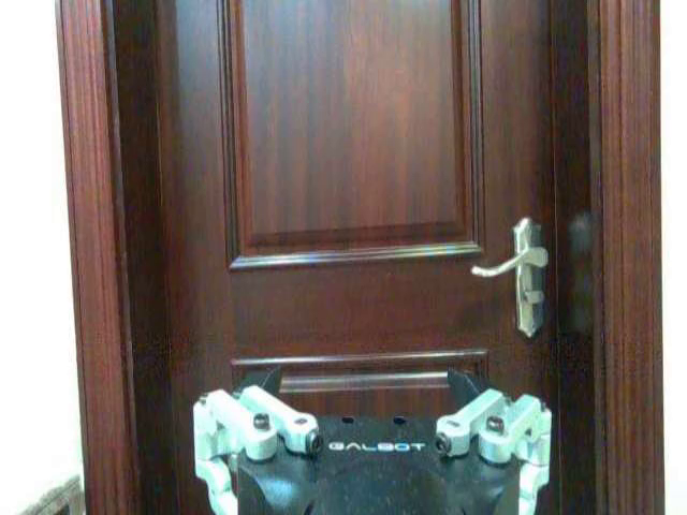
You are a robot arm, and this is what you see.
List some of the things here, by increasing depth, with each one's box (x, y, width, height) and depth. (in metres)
- silver door handle: [471, 218, 78, 119]; 0.539 m
- brown wooden door: [158, 0, 399, 513]; 0.600 m

